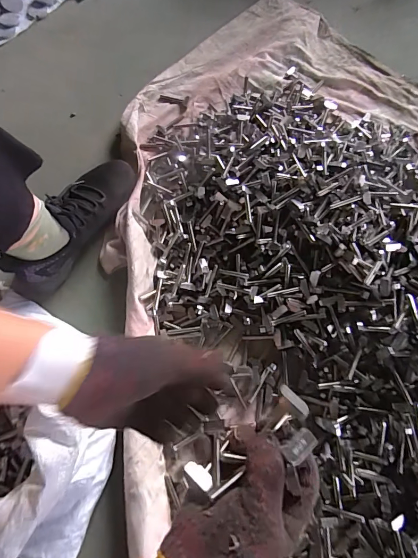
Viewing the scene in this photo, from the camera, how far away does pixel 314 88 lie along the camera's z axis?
66.3 cm

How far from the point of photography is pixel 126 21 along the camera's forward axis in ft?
2.399

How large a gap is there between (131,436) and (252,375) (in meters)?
0.179

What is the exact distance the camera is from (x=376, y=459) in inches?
20.36

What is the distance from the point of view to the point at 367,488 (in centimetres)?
52.5

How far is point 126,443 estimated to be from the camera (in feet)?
1.747

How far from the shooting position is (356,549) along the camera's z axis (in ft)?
1.726

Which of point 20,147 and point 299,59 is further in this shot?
point 299,59

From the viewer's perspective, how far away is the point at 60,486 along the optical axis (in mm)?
390

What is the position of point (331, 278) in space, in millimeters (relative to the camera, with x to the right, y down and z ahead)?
(178, -6, 529)

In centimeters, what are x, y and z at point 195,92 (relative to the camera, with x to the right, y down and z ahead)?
(-2.6, -36.9, 66.0)

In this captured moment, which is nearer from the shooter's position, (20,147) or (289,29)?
(20,147)

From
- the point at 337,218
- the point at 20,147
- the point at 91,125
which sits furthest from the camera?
the point at 91,125

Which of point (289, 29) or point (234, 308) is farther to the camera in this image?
point (289, 29)

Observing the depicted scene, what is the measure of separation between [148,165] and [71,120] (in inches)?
7.16

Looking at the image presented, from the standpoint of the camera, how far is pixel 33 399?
29.2 cm

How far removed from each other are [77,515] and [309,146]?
1.955ft

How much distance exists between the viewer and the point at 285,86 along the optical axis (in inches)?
25.99

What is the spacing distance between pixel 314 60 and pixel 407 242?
17.46 inches

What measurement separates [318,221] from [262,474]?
335mm

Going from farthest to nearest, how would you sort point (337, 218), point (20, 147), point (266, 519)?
point (337, 218) > point (20, 147) > point (266, 519)

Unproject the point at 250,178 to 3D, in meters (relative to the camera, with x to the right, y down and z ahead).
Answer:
(0.066, -0.162, 0.551)

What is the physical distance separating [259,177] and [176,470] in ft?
1.391
